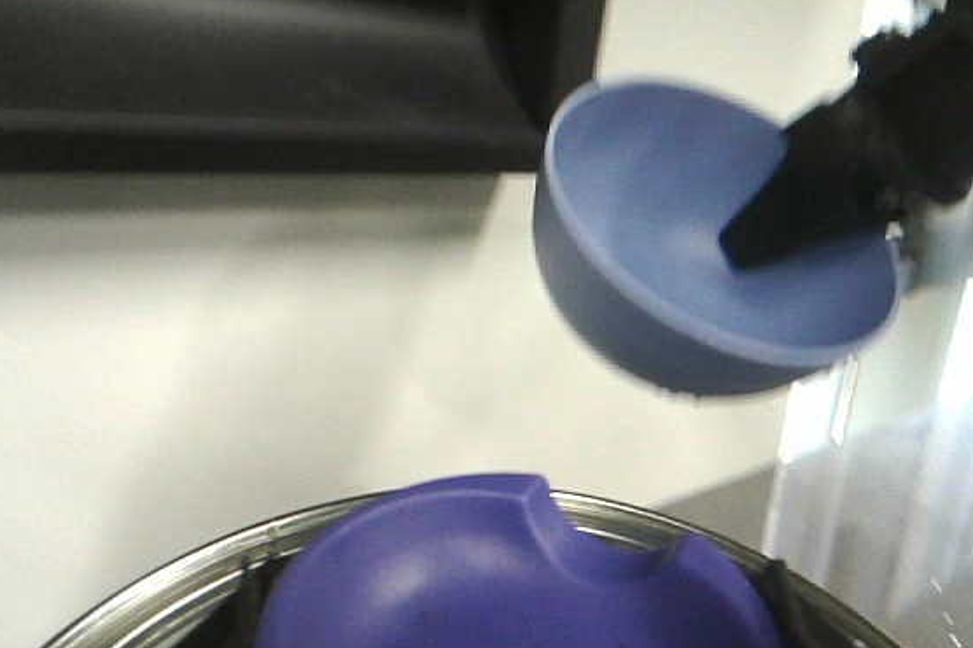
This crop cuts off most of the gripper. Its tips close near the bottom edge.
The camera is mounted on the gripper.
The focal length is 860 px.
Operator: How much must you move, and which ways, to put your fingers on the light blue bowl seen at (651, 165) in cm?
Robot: right: 5.9 centimetres, up: 2.9 centimetres, forward: 27.4 centimetres
